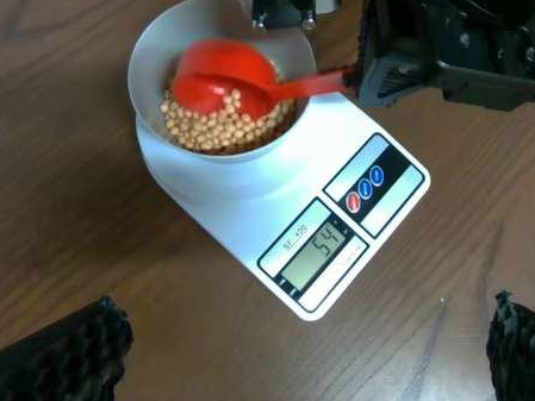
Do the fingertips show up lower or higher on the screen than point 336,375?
higher

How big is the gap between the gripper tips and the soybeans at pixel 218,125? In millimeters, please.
roughly 203 millimeters

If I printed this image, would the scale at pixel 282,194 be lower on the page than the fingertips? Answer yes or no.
no

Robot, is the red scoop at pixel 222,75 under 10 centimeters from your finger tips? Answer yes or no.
no

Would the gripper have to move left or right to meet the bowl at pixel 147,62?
left

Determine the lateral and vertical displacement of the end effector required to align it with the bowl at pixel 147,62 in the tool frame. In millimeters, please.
109 millimeters left / 34 millimeters up

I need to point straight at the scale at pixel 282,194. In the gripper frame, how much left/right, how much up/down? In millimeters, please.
20 millimeters left / 60 millimeters down

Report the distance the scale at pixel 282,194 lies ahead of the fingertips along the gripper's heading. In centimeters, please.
roughly 18.8 centimeters

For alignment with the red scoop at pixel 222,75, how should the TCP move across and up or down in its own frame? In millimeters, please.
53 millimeters left / 30 millimeters up

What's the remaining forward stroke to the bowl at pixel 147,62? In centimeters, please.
roughly 19.8 centimeters

